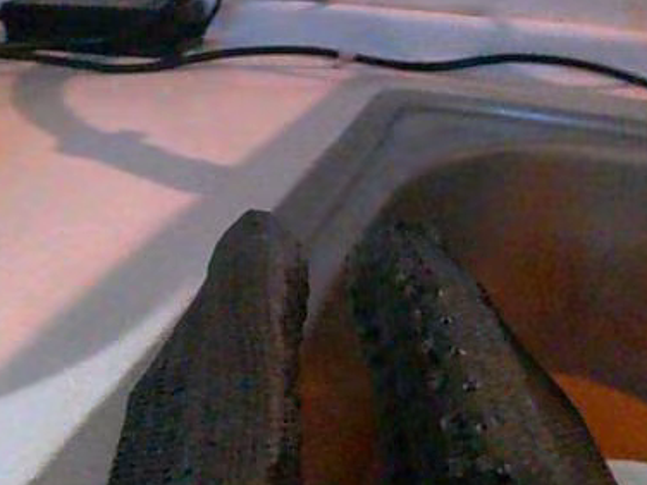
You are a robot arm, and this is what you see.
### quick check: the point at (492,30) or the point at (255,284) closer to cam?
point at (255,284)

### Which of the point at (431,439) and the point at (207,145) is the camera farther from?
point at (207,145)

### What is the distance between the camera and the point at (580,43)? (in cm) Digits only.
41.3

